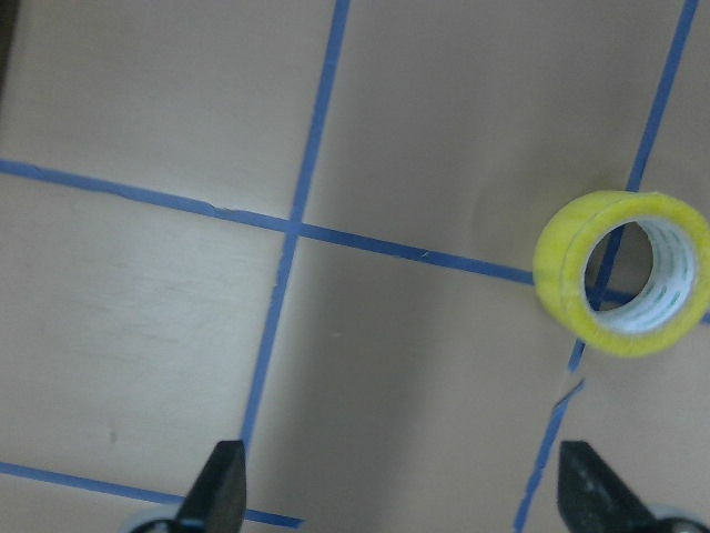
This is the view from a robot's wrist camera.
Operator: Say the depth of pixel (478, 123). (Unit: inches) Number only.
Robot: 13.1
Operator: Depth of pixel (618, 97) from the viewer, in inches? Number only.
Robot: 13.1
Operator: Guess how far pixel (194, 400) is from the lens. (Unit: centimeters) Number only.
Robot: 36.2
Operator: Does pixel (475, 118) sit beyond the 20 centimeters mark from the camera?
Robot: Yes.
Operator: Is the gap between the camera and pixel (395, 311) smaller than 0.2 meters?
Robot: No.
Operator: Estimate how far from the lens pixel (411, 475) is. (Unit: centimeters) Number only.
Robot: 37.9
